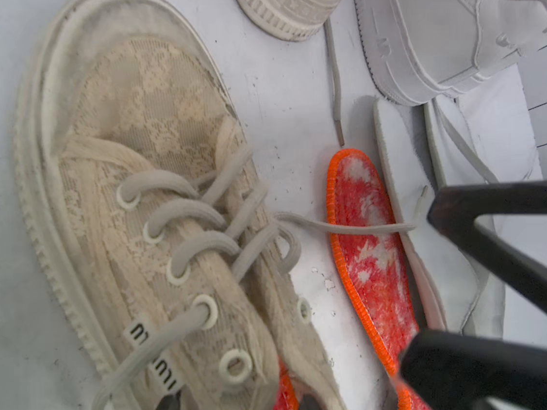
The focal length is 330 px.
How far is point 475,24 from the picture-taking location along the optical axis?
258 mm

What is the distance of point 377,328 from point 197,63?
0.19m

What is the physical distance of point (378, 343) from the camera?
9.09 inches

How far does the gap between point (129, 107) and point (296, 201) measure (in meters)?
0.13

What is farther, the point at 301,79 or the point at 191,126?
the point at 301,79

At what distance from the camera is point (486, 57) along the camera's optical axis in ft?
0.88

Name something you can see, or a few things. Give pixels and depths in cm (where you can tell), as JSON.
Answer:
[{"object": "shoe", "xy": [153, 159]}, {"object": "loose insole", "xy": [375, 275], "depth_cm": 24.5}]

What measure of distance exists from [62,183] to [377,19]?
11.36 inches

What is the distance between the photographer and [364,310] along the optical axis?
0.758 ft

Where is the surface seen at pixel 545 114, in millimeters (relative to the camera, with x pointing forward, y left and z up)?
(595, -425, 132)

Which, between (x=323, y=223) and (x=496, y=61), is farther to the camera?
(x=496, y=61)

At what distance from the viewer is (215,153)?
12.8 centimetres

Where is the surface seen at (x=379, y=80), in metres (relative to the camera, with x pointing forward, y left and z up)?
(0.307, -0.090, 0.100)

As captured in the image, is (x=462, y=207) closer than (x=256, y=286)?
No

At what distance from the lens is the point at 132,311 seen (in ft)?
0.31

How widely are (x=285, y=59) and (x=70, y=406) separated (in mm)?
232

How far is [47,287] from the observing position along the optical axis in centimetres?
12.4

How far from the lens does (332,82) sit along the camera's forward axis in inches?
10.76
